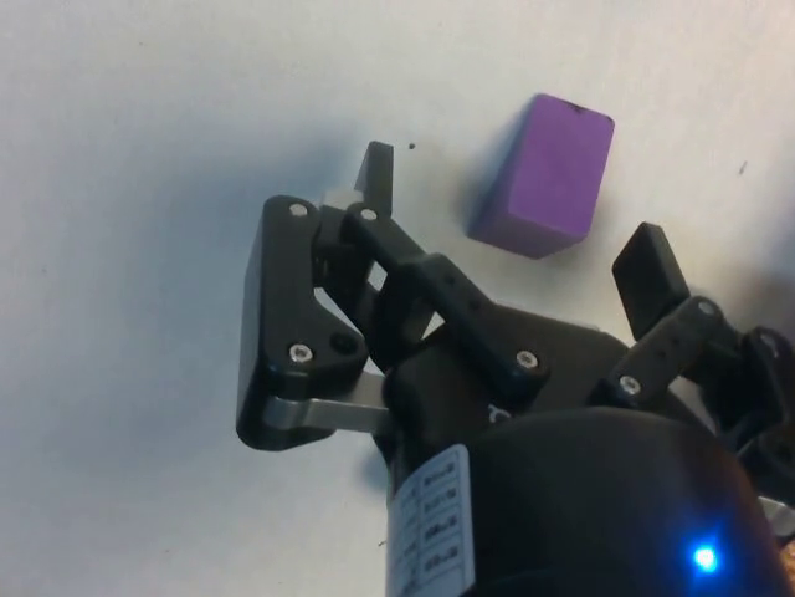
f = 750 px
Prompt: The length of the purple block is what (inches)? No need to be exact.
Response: About 2 inches

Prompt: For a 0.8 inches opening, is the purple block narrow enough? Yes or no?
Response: No

